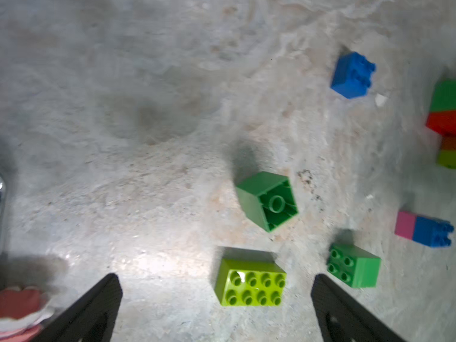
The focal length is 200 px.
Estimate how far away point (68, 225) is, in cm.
14.9
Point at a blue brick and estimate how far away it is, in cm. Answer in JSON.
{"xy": [351, 80], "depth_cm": 20.4}
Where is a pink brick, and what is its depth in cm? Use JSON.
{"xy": [407, 218], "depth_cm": 26.7}
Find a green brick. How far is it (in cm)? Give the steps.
Position in the image: (250, 283)
Endpoints: (216, 282), (283, 287)
Span in the image = sqrt((283 - 216)^2 + (287 - 282)^2) = 67 px
Physical span: about 6.5 cm
Distance from the camera = focal length * physical span / span in the image = 200 * 6.5 / 67 = 19.4 cm
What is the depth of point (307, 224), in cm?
22.7
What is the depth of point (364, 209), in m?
0.255
